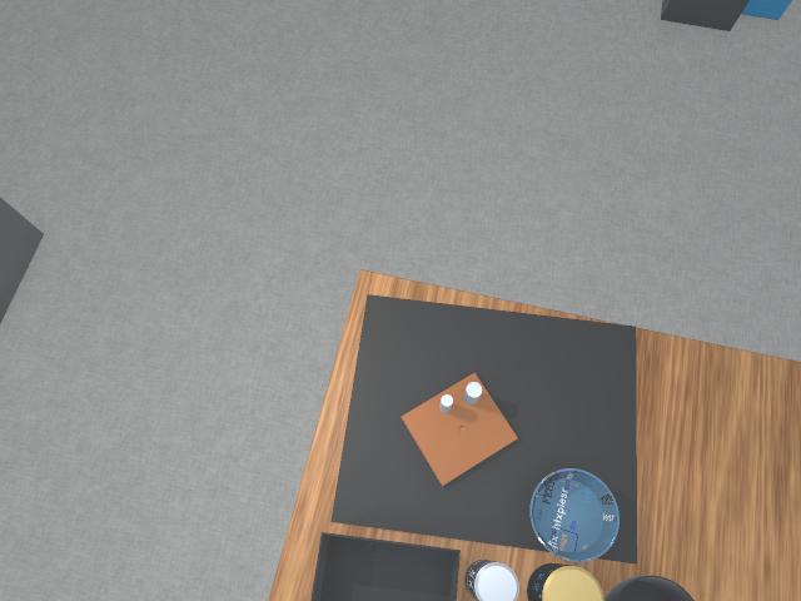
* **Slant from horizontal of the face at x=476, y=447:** 0 deg
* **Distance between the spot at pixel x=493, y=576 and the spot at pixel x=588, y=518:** 20.8 centimeters
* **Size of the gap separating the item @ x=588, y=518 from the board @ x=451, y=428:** 7.0 centimeters
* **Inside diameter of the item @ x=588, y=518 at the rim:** 11.4 centimeters
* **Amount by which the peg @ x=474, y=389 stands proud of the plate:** 5.1 centimeters
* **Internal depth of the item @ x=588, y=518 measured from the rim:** 3.3 centimeters
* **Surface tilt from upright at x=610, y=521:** 16 deg
